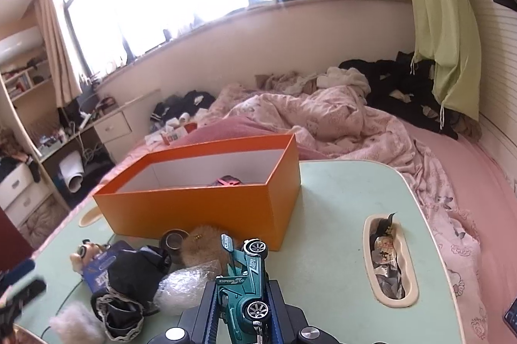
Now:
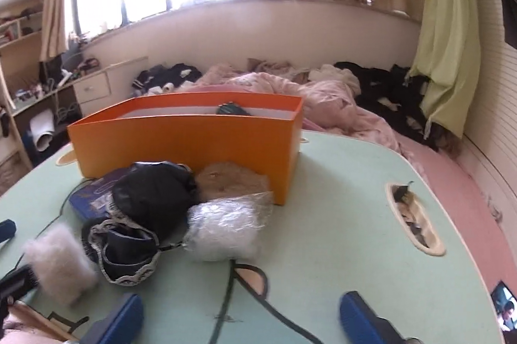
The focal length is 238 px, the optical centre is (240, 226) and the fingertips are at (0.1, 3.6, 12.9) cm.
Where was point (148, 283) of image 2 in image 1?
[136, 340]
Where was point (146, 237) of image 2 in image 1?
[133, 309]
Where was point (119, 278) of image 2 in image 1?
[116, 337]
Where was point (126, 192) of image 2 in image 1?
[116, 275]
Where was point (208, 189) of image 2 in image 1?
[187, 251]
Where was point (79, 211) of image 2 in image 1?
[89, 285]
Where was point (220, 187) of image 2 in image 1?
[194, 250]
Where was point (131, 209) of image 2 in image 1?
[121, 288]
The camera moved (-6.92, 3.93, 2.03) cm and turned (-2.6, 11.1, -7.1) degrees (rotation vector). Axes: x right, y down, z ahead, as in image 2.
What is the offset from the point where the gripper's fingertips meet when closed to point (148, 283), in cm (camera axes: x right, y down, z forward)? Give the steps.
Match in image 1: (136, 340)
Lens distortion: too large to triangulate
Depth ≈ 12.8 cm
Right of the camera ≈ -5.4 cm
Down from the camera ≈ 3.3 cm
Offset = (right, down, depth) - fingertips = (-5.4, 3.3, 12.8) - (0.1, 3.6, 12.9) = (-5.5, -0.3, -0.1) cm
Between the fingers? no
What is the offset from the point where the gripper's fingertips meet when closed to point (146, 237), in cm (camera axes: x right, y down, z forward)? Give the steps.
Match in image 1: (133, 309)
Lens distortion: too large to triangulate
Depth ≈ 12.4 cm
Right of the camera ≈ -5.2 cm
Down from the camera ≈ 0.6 cm
Offset = (right, down, depth) - fingertips = (-5.2, 0.6, 12.4) - (0.1, 3.6, 12.9) = (-5.3, -3.0, -0.5) cm
Between the fingers? no
